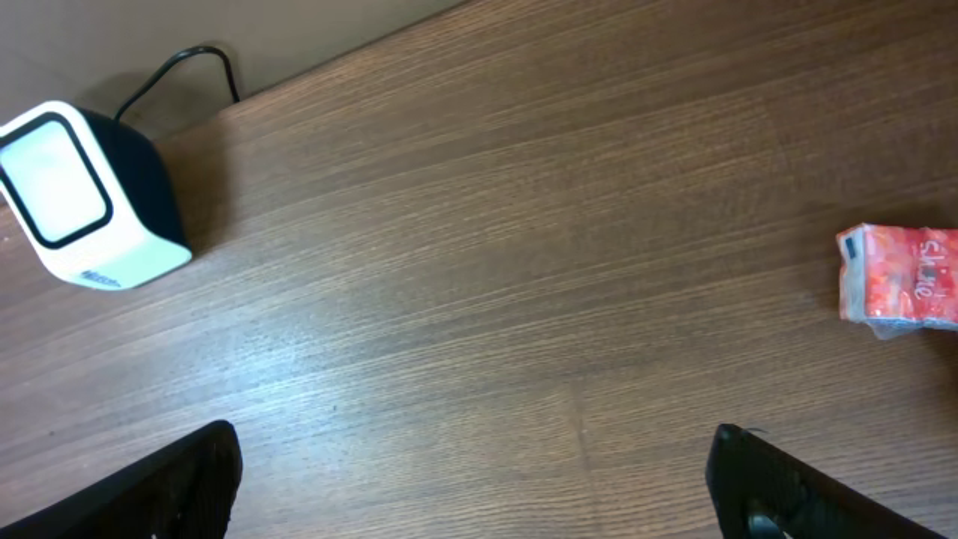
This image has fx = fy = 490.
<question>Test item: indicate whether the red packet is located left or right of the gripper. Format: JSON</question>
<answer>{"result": "right"}</answer>
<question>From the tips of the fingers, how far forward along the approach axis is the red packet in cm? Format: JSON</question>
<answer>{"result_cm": 15.4}</answer>
